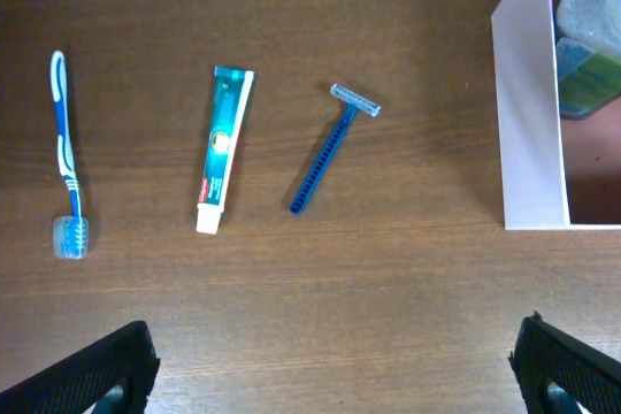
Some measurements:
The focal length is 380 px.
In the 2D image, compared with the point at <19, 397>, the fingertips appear higher.
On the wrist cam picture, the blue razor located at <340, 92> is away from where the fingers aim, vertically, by 2.1 cm up.
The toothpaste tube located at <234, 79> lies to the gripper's left.
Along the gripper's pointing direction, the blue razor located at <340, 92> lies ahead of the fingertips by 25.4 cm.
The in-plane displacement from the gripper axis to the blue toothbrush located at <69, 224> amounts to 22.8 cm to the left and 8.0 cm down.
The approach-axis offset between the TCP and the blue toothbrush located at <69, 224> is 20.6 cm.
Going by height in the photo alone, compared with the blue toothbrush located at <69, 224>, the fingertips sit lower.
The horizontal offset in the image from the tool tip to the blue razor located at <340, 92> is 0.3 cm to the right.
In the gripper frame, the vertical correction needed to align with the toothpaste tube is 2.9 cm up.
